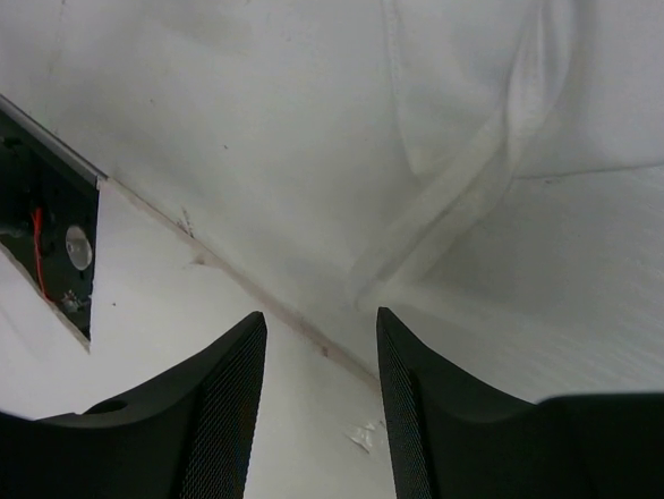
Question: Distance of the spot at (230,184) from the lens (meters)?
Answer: 0.205 meters

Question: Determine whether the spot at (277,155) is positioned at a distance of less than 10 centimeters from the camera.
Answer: no

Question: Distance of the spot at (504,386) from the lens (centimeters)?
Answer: 14.4 centimeters

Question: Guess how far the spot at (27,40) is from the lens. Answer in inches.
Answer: 11.7 inches

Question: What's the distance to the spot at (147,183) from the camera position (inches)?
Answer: 9.5 inches

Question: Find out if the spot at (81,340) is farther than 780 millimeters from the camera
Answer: no

